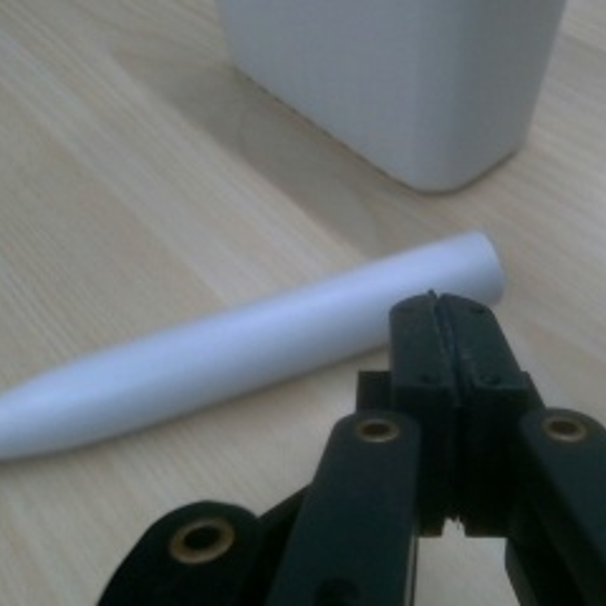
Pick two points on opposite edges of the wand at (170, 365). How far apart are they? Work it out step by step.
True size: about 2.5 cm
Edges: (159, 331), (186, 412)
Apparent size = sqrt((186 - 159)^2 + (412 - 331)^2) = 85 px
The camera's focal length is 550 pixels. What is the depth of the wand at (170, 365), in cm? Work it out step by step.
Depth = focal length * true size / apparent size = 550 * 2.5 / 85 = 16.2 cm
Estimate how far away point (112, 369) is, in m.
0.150
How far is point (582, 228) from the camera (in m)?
0.209
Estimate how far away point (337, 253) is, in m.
0.201
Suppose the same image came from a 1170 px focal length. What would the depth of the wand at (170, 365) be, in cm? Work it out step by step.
Depth = focal length * true size / apparent size = 1170 * 2.5 / 85 = 34.4 cm
